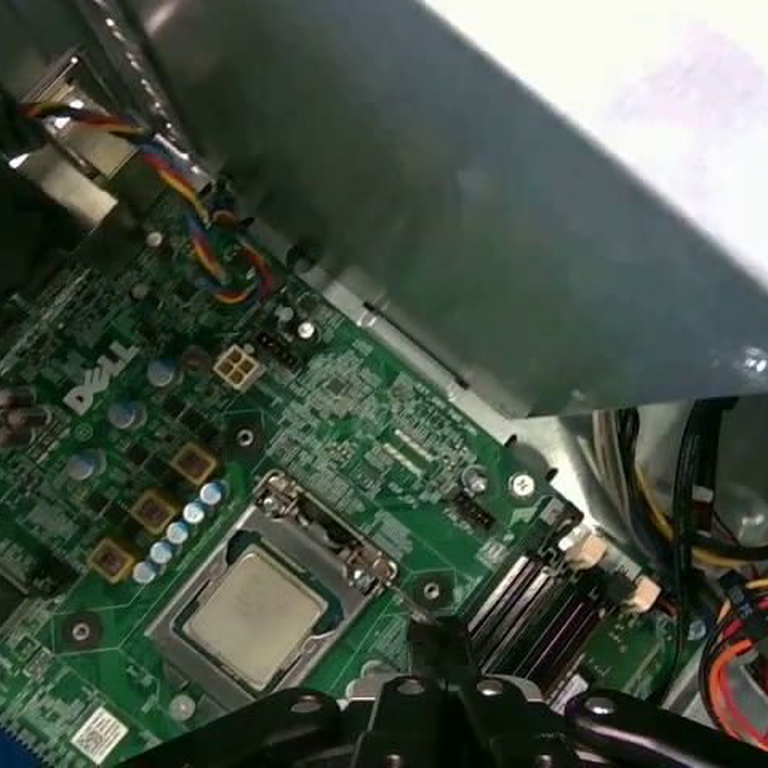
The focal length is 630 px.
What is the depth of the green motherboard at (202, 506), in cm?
19.0
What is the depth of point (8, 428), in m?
0.181
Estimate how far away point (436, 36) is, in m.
0.067
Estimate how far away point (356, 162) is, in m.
0.114
